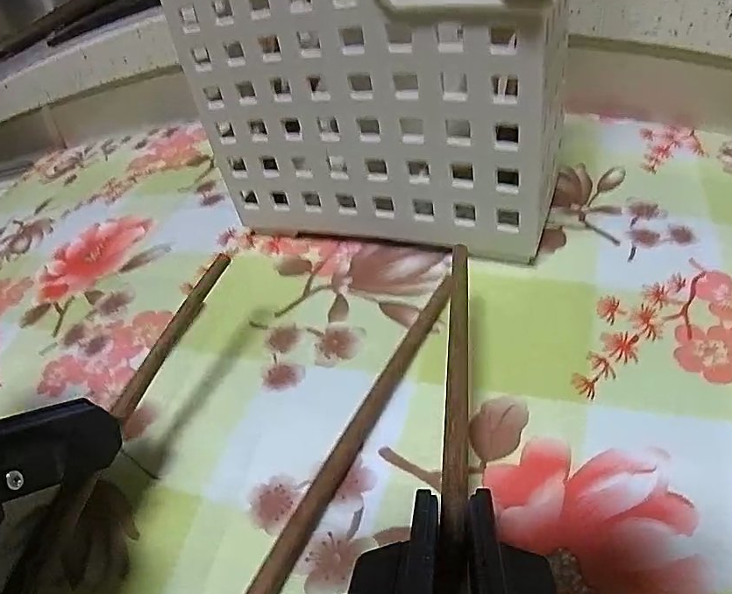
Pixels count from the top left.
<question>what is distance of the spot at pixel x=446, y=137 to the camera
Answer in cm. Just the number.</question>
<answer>18.4</answer>
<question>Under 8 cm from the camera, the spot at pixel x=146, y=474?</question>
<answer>No</answer>
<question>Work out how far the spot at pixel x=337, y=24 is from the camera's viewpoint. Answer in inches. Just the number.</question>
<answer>6.6</answer>
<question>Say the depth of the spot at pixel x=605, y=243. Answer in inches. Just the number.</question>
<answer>8.4</answer>
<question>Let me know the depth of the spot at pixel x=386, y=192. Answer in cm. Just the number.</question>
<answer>21.2</answer>
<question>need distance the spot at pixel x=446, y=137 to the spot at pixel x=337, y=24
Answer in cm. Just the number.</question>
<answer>5.6</answer>
